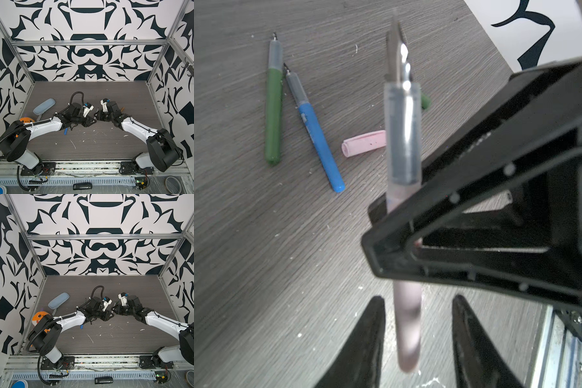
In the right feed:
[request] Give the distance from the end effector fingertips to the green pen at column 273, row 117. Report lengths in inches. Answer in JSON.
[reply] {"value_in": 7.0}
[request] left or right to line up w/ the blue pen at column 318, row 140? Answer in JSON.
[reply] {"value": "left"}
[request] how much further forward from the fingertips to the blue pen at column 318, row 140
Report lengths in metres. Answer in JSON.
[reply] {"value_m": 0.125}
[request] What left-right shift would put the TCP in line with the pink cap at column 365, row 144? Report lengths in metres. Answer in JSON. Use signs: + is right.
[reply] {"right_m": -0.048}
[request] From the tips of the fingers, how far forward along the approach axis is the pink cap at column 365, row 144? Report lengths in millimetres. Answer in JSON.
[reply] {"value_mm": 147}
